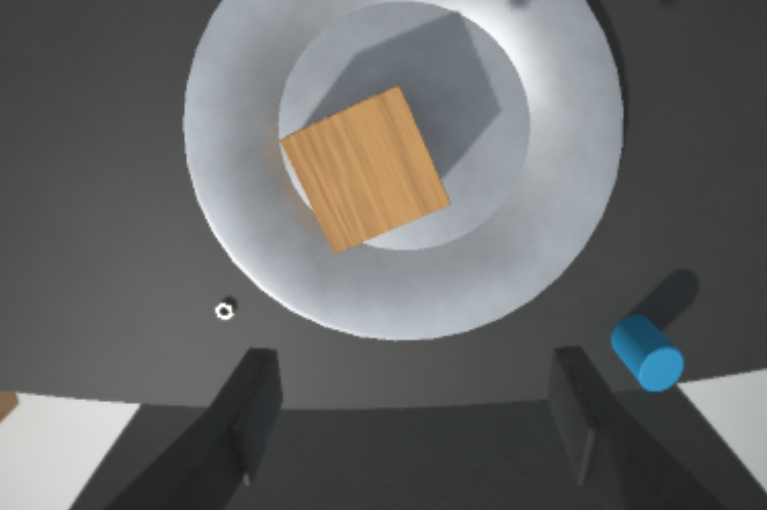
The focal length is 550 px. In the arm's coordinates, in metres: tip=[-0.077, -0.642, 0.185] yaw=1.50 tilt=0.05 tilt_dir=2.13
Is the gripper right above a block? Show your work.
Block: pixel (366, 171)
Where the gripper would land: (402, 214)
Gap right in the image ≈ -0.016 m
Gap up in the image ≈ 0.034 m
Image right, in the arm's axes = (cos(yaw), sin(yaw)) = (cos(1.50), sin(1.50)) = (0.071, 0.997)
Image up, in the arm's axes = (-sin(yaw), cos(yaw)) = (-0.997, 0.071)
Move = gap right · image right + gap up · image up = -0.016 · (0.071, 0.997) + 0.034 · (-0.997, 0.071) = (-0.035, -0.014) m
Target = tip + move = (-0.077, -0.642) + (-0.035, -0.014) = (-0.112, -0.656) m
Distance to move = √((-0.035)² + (-0.014)²) = 0.038 m
Lined up (within 0.02 m)? 0.038 ≥ 0.02, so no
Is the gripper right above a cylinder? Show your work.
Cylinder: pixel (647, 353)
Where the gripper would land: (402, 214)
Gap right in the image ≈ 0.138 m
Gap up in the image ≈ -0.073 m
Image right, in the arm's axes = (cos(yaw), sin(yaw)) = (cos(1.50), sin(1.50)) = (0.071, 0.997)
Image up, in the arm's axes = (-sin(yaw), cos(yaw)) = (-0.997, 0.071)
Move = gap right · image right + gap up · image up = 0.138 · (0.071, 0.997) + (-0.073) · (-0.997, 0.071) = (0.083, 0.132) m
Target = tip + move = (-0.077, -0.642) + (0.083, 0.132) = (0.006, -0.510) m
Distance to move = √(0.083² + 0.132²) = 0.156 m
Lined up (within 0.02 m)? 0.156 ≥ 0.02, so no
